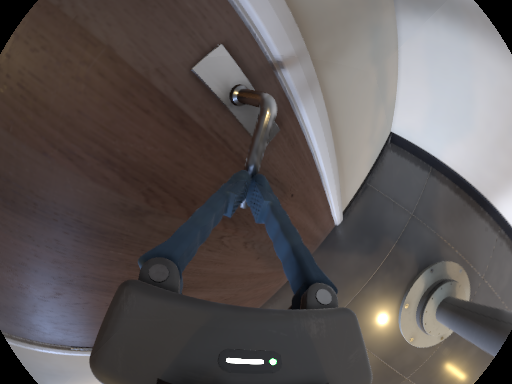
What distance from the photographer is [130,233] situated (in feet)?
0.575

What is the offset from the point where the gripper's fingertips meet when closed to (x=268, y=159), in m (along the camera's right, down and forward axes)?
(0.027, -0.045, 0.095)

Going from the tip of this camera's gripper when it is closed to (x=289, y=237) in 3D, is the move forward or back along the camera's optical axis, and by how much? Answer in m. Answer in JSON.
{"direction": "back", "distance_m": 0.068}

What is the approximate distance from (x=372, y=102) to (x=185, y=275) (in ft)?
2.336

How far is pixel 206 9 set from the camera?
9.5 cm

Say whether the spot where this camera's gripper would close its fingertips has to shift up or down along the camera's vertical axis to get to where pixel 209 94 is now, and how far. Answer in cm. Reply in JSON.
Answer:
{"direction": "up", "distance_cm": 9.4}

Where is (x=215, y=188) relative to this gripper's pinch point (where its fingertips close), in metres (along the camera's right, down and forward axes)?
(-0.047, 0.002, 0.057)

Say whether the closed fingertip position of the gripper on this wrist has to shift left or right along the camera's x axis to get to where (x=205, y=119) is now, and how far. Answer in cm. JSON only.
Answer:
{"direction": "left", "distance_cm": 4.6}

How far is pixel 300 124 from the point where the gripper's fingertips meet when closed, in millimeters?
173

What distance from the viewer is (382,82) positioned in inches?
16.80

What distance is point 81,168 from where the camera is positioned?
0.104 meters

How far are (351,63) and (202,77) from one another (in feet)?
1.092

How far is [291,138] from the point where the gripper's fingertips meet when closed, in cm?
14.8

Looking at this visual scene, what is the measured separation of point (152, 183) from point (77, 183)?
86 millimetres

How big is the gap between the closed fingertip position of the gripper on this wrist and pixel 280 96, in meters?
0.137

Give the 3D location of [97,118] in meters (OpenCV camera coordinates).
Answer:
(-0.136, -0.063, 0.097)

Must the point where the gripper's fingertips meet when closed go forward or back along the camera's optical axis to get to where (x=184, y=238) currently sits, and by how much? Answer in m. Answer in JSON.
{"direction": "back", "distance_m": 0.092}

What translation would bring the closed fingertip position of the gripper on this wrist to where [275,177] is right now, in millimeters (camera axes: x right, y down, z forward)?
(42, -19, 133)

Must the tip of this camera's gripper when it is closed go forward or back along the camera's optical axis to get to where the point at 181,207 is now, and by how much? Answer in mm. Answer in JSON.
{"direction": "forward", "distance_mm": 35}

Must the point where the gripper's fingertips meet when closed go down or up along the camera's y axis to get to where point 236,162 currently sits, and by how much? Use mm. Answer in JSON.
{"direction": "up", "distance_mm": 33}
